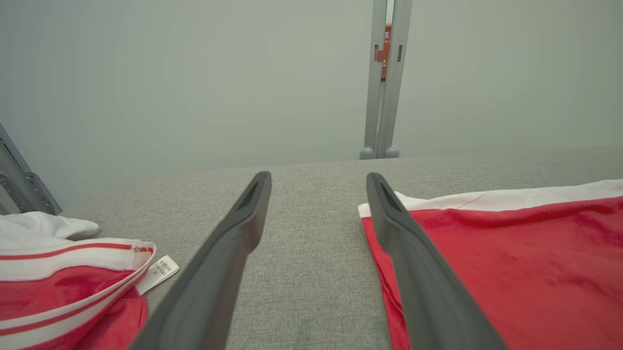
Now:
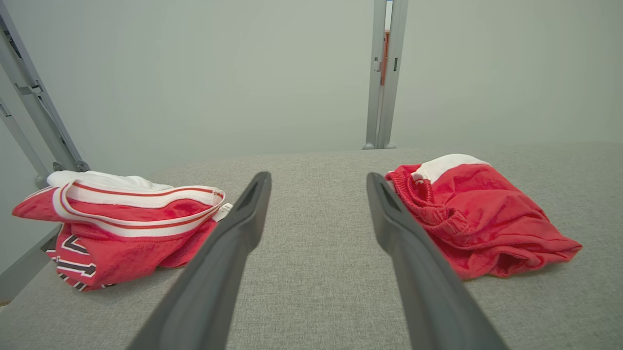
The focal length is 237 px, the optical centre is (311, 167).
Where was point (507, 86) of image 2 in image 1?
[527, 81]
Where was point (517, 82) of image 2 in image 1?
[537, 76]
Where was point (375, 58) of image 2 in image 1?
[376, 46]
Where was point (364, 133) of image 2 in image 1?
[362, 135]
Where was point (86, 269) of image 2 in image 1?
out of view
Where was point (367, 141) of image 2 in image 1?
[365, 144]
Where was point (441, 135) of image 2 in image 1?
[450, 138]
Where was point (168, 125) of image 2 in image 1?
[129, 130]
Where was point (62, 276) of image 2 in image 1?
out of view
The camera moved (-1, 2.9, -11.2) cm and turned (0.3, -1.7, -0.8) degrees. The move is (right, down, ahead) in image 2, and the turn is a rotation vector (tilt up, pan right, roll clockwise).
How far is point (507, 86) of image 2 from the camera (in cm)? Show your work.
Same point in image 1: (527, 81)
Lens distortion: too large to triangulate
Depth by eye ≈ 66.9 cm
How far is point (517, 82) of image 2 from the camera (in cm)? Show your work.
Same point in image 1: (537, 76)
Lens distortion: too large to triangulate
Depth by eye ≈ 66.3 cm
